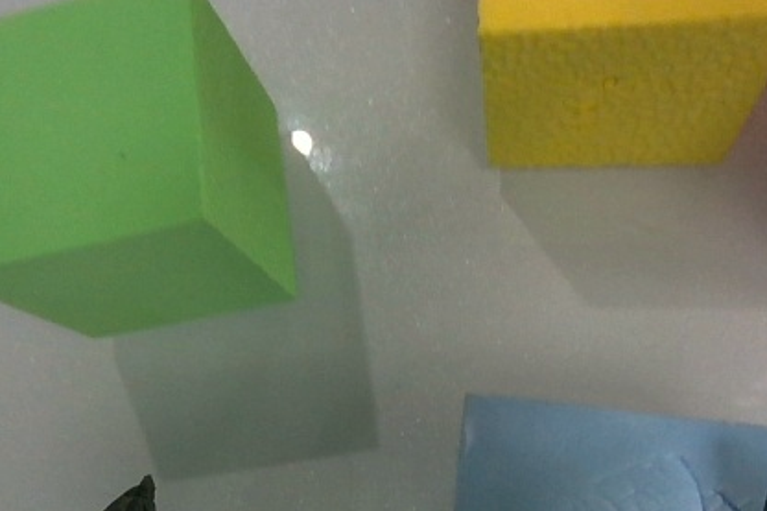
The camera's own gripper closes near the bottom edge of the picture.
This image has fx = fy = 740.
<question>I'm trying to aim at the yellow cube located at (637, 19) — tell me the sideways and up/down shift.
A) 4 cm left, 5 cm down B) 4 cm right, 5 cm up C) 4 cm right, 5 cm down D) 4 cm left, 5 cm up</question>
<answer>B</answer>
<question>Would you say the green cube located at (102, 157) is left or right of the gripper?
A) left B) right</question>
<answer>A</answer>
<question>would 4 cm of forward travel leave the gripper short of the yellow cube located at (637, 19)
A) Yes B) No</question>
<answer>A</answer>
